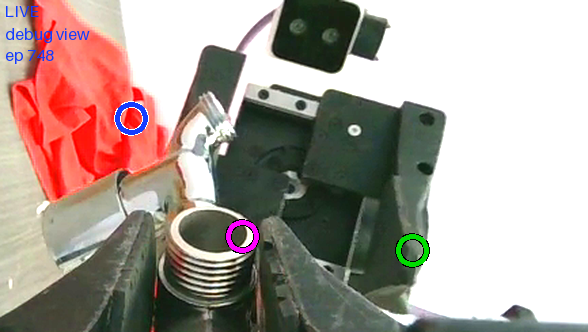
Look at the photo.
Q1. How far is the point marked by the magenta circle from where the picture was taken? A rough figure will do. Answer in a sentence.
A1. The camera depth at the point marked by the magenta circle is 132 mm.

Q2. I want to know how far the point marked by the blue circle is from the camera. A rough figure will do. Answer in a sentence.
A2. Along the camera's viewing axis, the point marked by the blue circle is 678 mm out.

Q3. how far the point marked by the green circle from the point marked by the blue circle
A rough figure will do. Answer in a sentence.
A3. From the point marked by the green circle to the point marked by the blue circle it is 524 mm.

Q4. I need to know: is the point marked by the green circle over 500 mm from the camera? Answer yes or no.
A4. no

